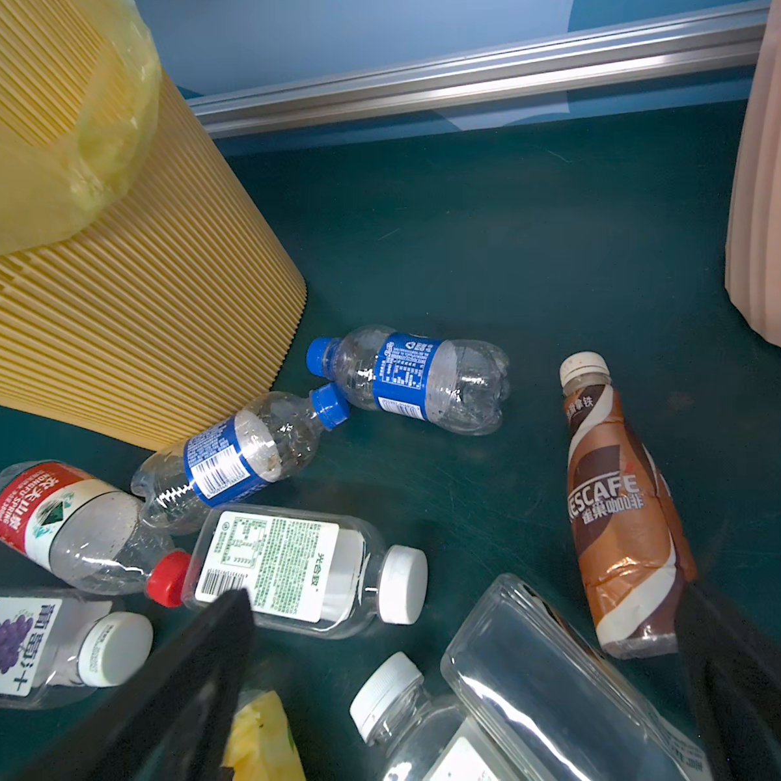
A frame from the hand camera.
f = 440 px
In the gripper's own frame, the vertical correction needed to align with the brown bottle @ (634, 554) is 9.1 cm down.
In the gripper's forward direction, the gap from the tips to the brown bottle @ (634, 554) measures 9.1 cm.
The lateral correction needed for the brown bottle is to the right.
